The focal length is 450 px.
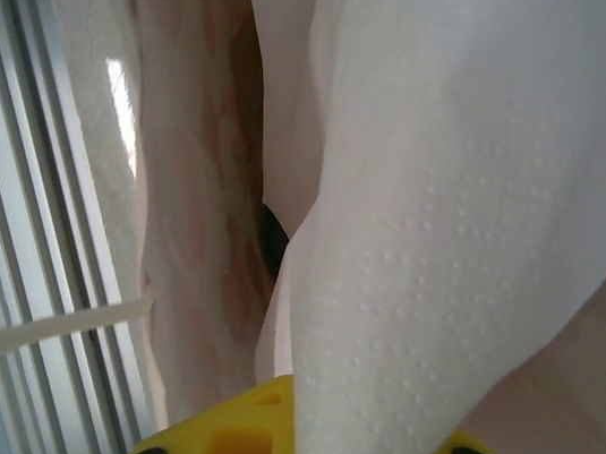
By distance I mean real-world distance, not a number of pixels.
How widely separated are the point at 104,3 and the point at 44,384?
12.58 inches

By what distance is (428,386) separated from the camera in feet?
0.19

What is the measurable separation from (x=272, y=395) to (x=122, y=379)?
0.34m

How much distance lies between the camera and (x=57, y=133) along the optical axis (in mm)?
356

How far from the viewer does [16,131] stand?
35.8 cm

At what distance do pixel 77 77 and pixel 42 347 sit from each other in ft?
0.75

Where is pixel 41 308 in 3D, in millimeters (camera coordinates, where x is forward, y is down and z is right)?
(372, 69, -221)

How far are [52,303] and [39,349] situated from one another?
0.141 ft

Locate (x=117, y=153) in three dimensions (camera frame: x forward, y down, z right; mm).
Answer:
(356, -59, -149)

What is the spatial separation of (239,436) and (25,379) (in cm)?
39.7

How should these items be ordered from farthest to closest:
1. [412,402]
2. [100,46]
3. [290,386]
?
[100,46]
[290,386]
[412,402]

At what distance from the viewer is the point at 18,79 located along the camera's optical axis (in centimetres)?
35.3

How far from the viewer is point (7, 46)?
1.154 ft

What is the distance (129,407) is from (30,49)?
1.000 feet

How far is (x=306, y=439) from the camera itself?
6.0 cm

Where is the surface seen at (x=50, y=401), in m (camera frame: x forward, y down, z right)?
(0.380, 0.152, -0.219)

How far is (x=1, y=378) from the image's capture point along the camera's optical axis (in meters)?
0.38

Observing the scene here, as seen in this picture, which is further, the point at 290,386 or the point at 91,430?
the point at 91,430

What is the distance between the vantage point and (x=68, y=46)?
0.35 meters

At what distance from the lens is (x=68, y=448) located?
1.259 ft

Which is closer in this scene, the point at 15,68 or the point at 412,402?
the point at 412,402

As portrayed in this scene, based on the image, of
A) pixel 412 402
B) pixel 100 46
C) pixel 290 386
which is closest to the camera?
pixel 412 402

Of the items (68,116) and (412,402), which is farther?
(68,116)
